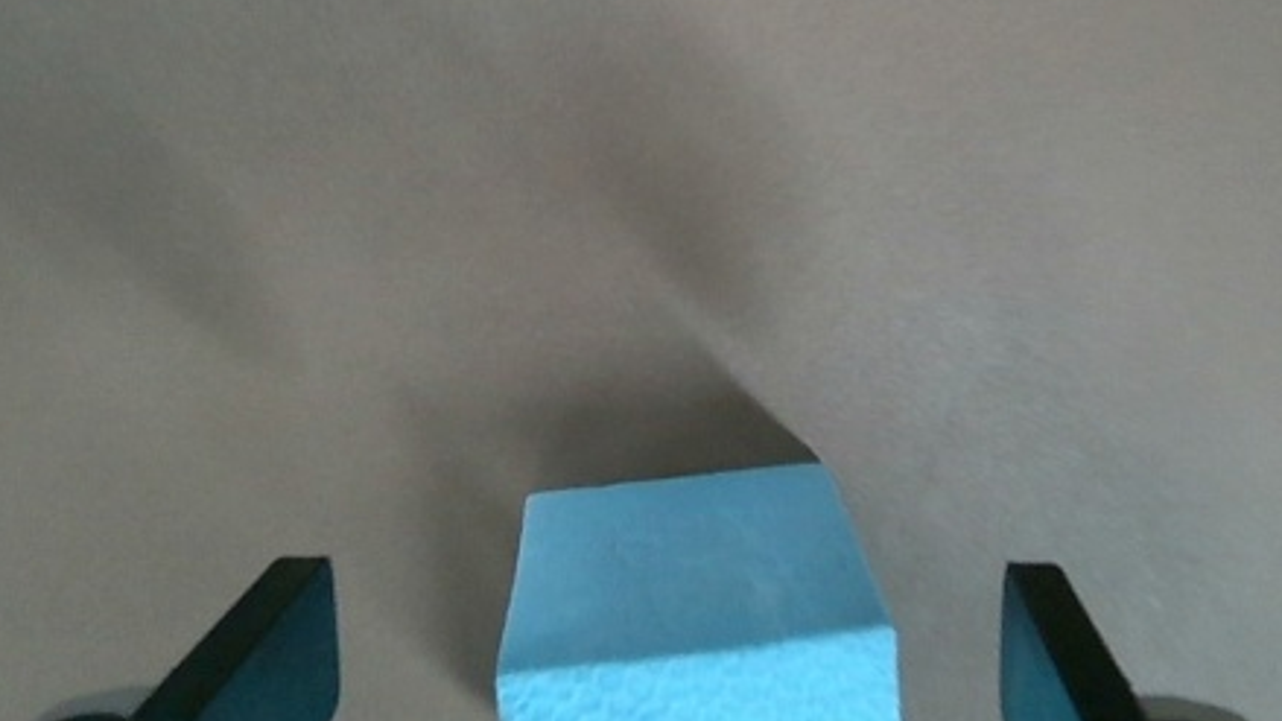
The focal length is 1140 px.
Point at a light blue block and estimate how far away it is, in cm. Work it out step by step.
Pixel: (702, 652)
Endpoints: (497, 692), (894, 673)
Size in the image = √((894 − 497)² + (692 − 673)²) = 397 px
Actual size ≈ 5.9 cm
Depth = focal length × actual size / size in the image = 1140 × 5.9 / 397 = 16.9 cm
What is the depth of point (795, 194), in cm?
21.7
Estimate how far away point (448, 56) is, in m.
0.206
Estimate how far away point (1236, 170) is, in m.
0.226
